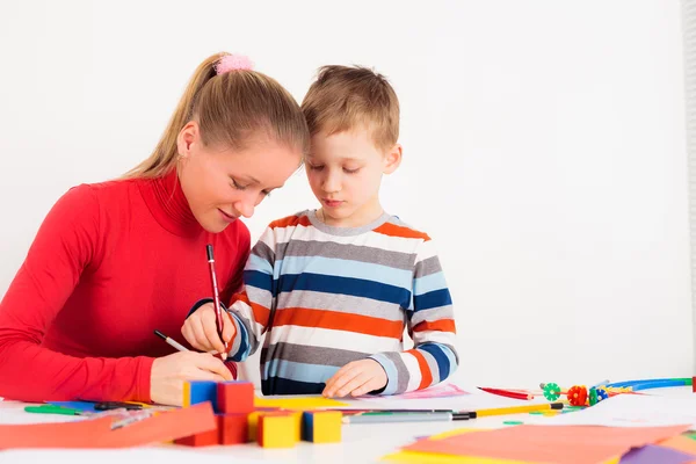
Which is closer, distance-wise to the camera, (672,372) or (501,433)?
(501,433)

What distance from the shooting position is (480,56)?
7.29ft

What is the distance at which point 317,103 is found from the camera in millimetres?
1352

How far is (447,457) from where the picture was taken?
2.32 ft

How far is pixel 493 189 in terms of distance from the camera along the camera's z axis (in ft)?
7.25

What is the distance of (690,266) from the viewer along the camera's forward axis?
2457 mm

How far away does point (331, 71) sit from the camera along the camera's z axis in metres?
1.42

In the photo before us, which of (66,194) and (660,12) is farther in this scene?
(660,12)

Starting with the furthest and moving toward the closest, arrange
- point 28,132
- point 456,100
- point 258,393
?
point 456,100 > point 28,132 > point 258,393

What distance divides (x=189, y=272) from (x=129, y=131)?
0.51 meters

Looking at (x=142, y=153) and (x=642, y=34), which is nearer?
(x=142, y=153)

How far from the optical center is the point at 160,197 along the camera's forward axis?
52.9 inches

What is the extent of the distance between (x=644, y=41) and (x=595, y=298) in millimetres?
793

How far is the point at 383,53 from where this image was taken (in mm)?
2107

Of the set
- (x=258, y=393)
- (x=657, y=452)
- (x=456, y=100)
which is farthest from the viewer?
(x=456, y=100)

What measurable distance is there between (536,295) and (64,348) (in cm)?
137

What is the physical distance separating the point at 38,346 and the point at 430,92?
1.36 metres

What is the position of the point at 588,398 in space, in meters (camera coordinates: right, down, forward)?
(0.33, 0.23, 1.11)

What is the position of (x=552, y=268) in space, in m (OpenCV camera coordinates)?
(0.59, 0.10, 2.29)

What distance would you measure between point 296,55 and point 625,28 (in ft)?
3.47

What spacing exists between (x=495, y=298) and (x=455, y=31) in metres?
0.74

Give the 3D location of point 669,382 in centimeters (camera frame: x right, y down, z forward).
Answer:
(57, 27, 141)

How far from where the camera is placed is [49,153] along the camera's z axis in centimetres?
169
